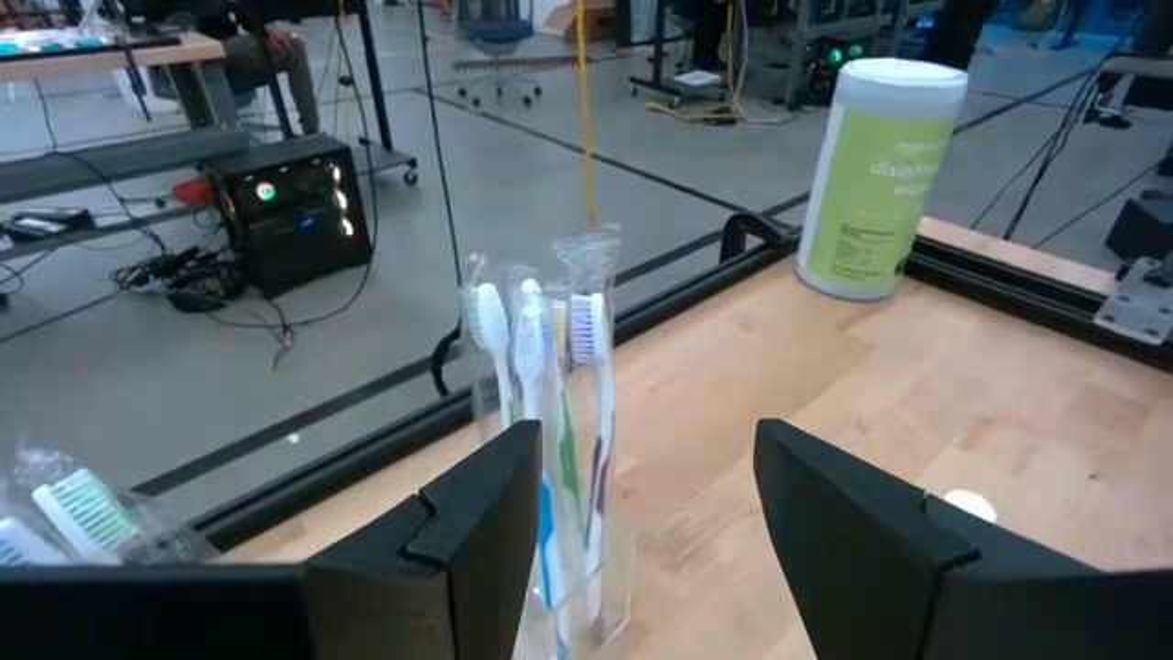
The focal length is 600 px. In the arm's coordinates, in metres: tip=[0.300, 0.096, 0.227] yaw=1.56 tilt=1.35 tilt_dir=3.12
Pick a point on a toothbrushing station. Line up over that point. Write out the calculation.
Toothbrushing station: pixel (563, 457)
Going straight down, the gripper lands: below the picture
Gap right in the picture ≈ -0.017 m
Gap up in the picture ≈ 0.114 m
Picture right, in the arm's axes = (cos(yaw), sin(yaw)) = (cos(1.56), sin(1.56)) = (0.011, 1.000)
Picture up, in the arm's axes = (-sin(yaw), cos(yaw)) = (-1.000, 0.011)
Move = gap right · picture right + gap up · picture up = -0.017 · (0.011, 1.000) + 0.114 · (-1.000, 0.011) = (-0.114, -0.016) m
Goal = tip + move = (0.300, 0.096) + (-0.114, -0.016) = (0.186, 0.080) m
Length of the move = √((-0.114)² + (-0.016)²) = 0.115 m
Lined up already (within 0.02 m)? 0.115 ≥ 0.02, so no
